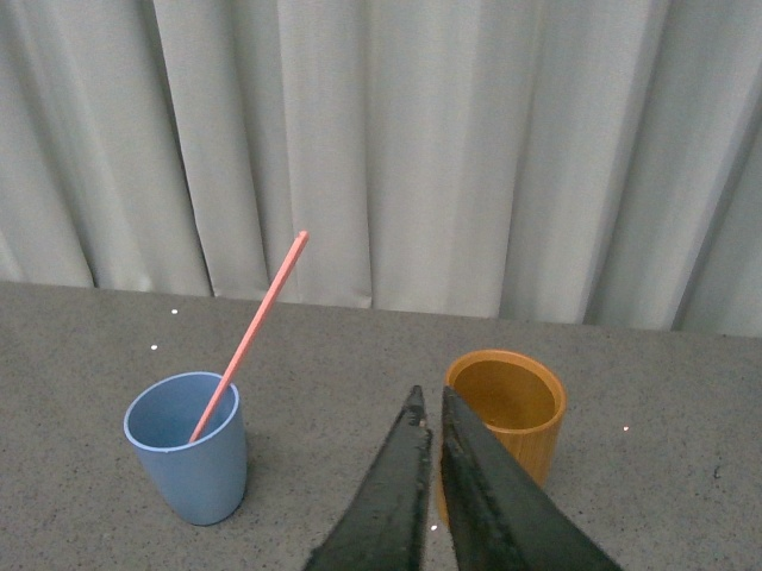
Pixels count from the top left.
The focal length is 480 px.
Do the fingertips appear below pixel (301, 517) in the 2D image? No.
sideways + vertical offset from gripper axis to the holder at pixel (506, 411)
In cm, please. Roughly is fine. It's 9 cm to the right and 20 cm down in the gripper's frame.
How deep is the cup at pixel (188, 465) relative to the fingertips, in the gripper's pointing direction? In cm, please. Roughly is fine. 14 cm from the fingertips.
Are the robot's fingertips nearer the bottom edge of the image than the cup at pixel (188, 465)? No.
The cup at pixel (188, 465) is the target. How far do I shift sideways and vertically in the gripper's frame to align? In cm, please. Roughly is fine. To line the gripper up with the cup at pixel (188, 465) in its own frame, it should move 14 cm to the left and 20 cm down.
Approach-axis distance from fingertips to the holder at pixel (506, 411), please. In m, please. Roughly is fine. That'd be 0.20 m.
